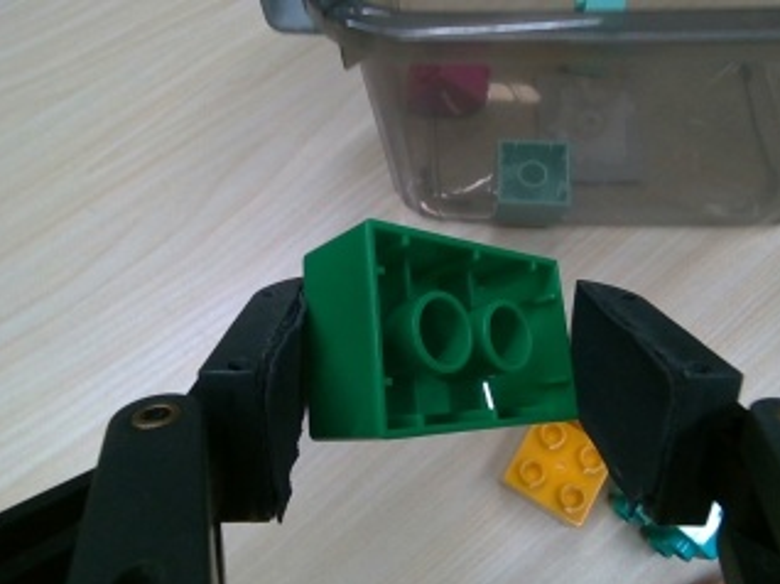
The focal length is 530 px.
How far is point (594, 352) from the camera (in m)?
0.09
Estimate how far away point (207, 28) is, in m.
0.33
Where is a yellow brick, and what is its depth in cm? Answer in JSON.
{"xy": [558, 469], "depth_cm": 19.7}
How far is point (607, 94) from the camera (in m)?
0.16
